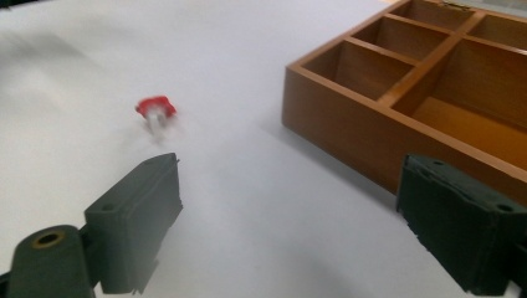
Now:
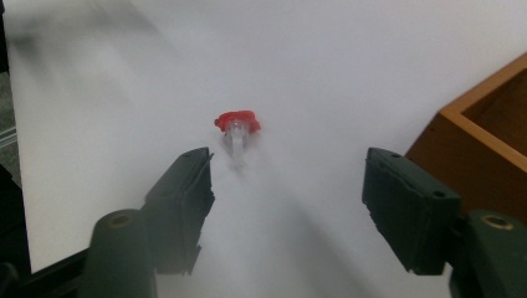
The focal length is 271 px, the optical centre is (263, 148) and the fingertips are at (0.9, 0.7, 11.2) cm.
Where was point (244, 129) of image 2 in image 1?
[160, 112]
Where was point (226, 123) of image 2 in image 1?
[146, 109]
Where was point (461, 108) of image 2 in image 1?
[302, 63]
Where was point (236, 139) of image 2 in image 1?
[152, 116]
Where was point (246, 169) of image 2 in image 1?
[166, 141]
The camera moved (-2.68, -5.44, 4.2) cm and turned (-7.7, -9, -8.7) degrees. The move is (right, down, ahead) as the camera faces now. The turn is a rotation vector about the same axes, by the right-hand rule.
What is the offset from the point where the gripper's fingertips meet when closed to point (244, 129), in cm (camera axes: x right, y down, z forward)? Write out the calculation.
Same point in image 1: (160, 112)
Lens distortion: small
Corrected for the turn = (160, 112) rotated by (7.7, 9, 8.7) degrees = (213, 65)
Parallax in y = 65 - 129 = -64 px
Pixels from centre = 65 - 148 = -83 px
Depth = (focal length * move down - pixels from centre * move ahead) / parallax = (271 * (-5.44) - (-83) * 4.2) / (-64) = (-1474.24 - (-348.6)) / (-64) = -1125.64 / (-64) = 17.6 cm
Right of the camera = (x - centre x) * depth / focal length = (244 - 263) * 17.6 / 271 = -1.2 cm
Down from the camera = (y - centre y) * depth / focal length = (129 - 148) * 17.6 / 271 = -1.2 cm
From the fingertips = (right, down, depth) - fingertips = (-1.2, -1.2, 17.6) - (0.9, 0.7, 11.2) = (-2.1, -1.9, 6.4) cm
Between the fingers? no
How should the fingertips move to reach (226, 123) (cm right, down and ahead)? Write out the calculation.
Same point in image 1: (146, 109)
Lens distortion: small
Corrected for the turn = (146, 109) rotated by (7.7, 9, 8.7) degrees = (200, 60)
Parallax in y = 60 - 123 = -63 px
Pixels from centre = 60 - 148 = -88 px
Depth = (focal length * move down - pixels from centre * move ahead) / parallax = (271 * (-5.44) - (-88) * 4.2) / (-63) = (-1474.24 - (-369.6)) / (-63) = -1104.64 / (-63) = 17.5 cm
Right of the camera = (x - centre x) * depth / focal length = (226 - 263) * 17.5 / 271 = -2.4 cm
Down from the camera = (y - centre y) * depth / focal length = (123 - 148) * 17.5 / 271 = -1.6 cm
From the fingertips = (right, down, depth) - fingertips = (-2.4, -1.6, 17.5) - (0.9, 0.7, 11.2) = (-3.3, -2.3, 6.3) cm
Between the fingers? no
